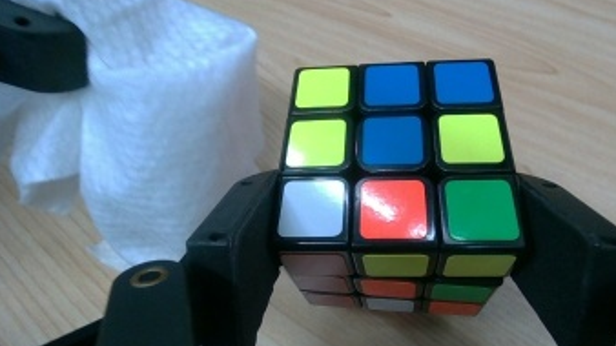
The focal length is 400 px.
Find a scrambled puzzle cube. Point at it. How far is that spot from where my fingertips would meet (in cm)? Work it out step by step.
Where the fingertips would meet: pixel (384, 206), depth ~ 11.2 cm
Scrambled puzzle cube: pixel (396, 137), depth ~ 8.5 cm
Forward = object depth - fingertip depth = 8.5 - 11.2 = -2.7 cm
Right of the fingertips ~ 0.0 cm
Down from the fingertips ~ -1.6 cm
Distance = sqrt(forward**2 + right**2 + down**2) = sqrt((-2.7)**2 + 0.0**2 + (-1.6)**2) = 3.1 cm
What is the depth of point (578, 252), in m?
0.064
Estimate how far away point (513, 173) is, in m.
0.078
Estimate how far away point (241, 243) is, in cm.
6.4
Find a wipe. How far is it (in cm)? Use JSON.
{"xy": [150, 82], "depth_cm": 10.4}
